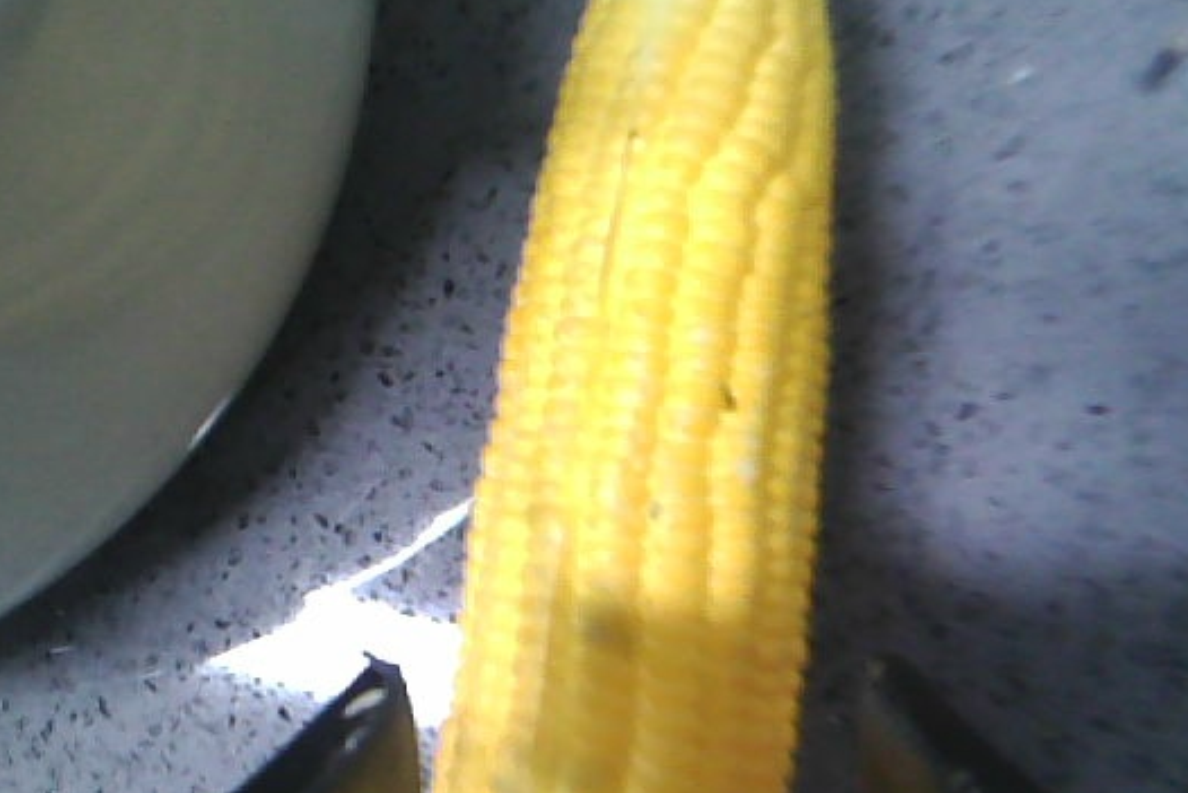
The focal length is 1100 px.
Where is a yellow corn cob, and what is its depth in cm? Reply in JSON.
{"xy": [615, 764], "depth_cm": 13.2}
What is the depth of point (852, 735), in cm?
17.8
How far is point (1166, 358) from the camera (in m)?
0.176
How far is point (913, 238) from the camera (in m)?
0.185
